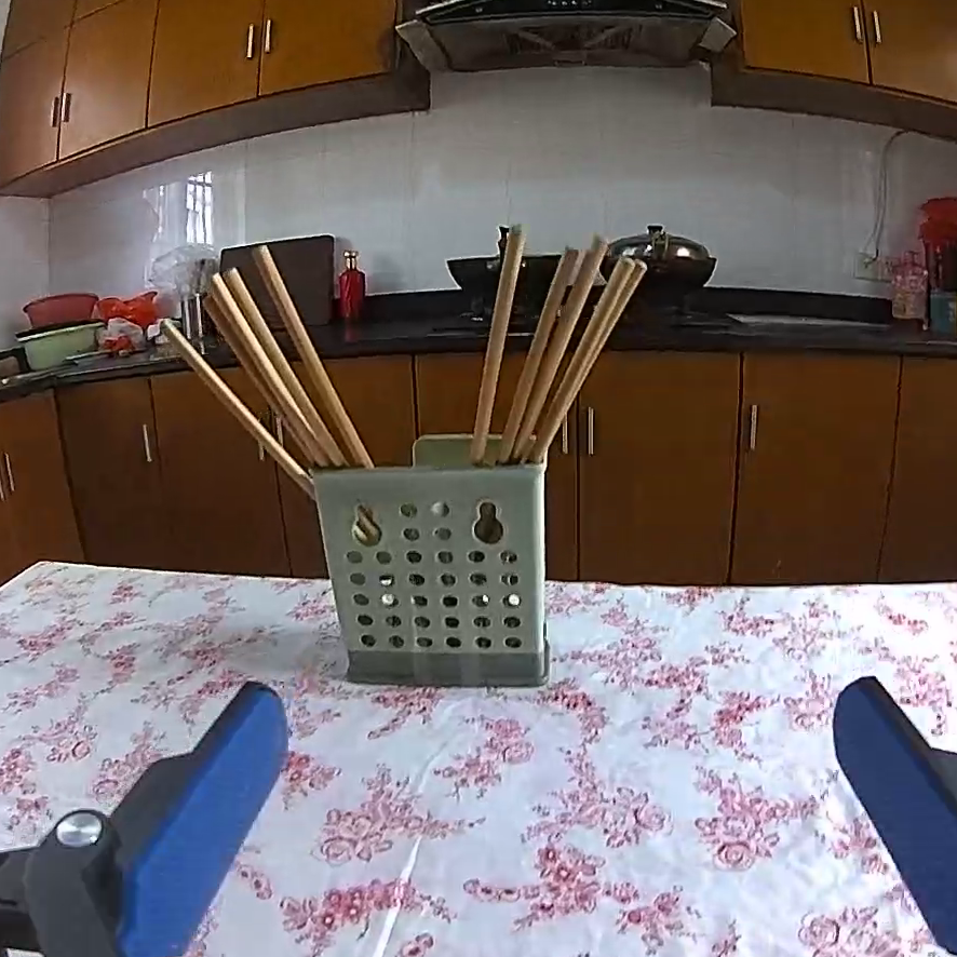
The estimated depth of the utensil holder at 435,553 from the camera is 369 mm.
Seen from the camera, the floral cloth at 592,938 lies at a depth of 223 mm.
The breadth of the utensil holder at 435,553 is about 127 mm.
